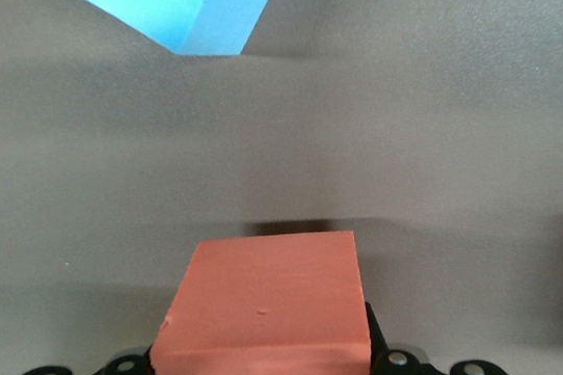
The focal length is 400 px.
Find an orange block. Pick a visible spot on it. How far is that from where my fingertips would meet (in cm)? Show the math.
Where the fingertips would meet: pixel (276, 319), depth ~ 16.4 cm
Orange block: pixel (262, 340), depth ~ 10.6 cm
Forward = object depth - fingertip depth = 10.6 - 16.4 = -5.8 cm
Right of the fingertips ~ 0.0 cm
Down from the fingertips ~ -1.5 cm
Distance = sqrt(forward**2 + right**2 + down**2) = sqrt((-5.8)**2 + 0.0**2 + (-1.5)**2) = 6.0 cm
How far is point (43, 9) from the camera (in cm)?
16.9
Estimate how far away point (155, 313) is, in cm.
20.5
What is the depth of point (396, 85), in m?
0.160
